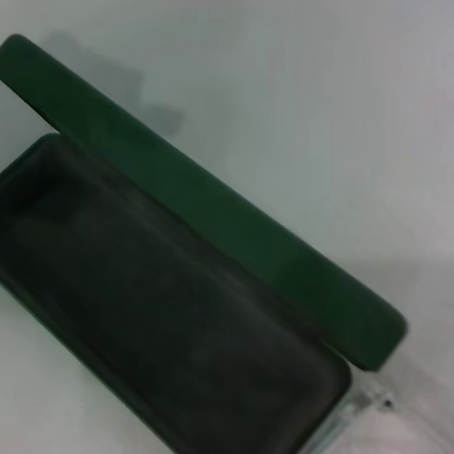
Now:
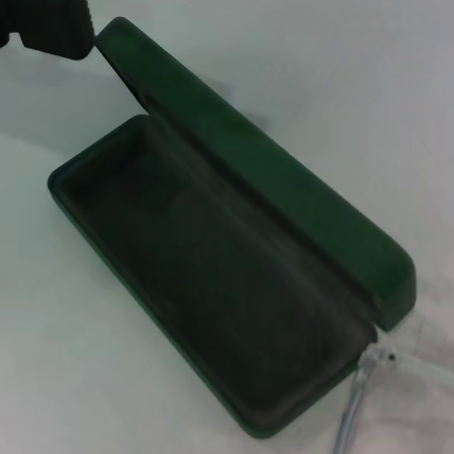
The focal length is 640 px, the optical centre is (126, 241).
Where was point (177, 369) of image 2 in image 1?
[105, 421]
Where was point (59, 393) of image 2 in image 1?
out of view
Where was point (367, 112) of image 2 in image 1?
[304, 109]
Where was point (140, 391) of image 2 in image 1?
[63, 450]
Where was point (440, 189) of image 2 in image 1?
[384, 198]
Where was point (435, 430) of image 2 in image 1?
out of view
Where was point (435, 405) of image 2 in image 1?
[383, 450]
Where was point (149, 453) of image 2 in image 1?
out of view
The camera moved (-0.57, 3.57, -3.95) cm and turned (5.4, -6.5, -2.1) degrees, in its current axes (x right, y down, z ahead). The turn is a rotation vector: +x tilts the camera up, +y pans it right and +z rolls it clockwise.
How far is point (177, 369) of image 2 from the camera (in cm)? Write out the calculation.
Same point in image 1: (105, 421)
Lens distortion: small
Corrected for the turn = (105, 421) rotated by (-5.4, 6.5, 2.1) degrees = (170, 489)
Shift in y = 489 − 369 = 120 px
Pixels from centre = 489 − 241 = 248 px
Depth = (focal length × move down − pixels from centre × move ahead) / shift = (640 × 3.57 − 248 × (-3.95)) / 120 = (2284.8 − (-979.6)) / 120 = 3264.4 / 120 = 27.2 cm
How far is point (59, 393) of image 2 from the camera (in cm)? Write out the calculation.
Same point in image 1: out of view, so can't triangulate
Estimated depth ≈ 27.6 cm
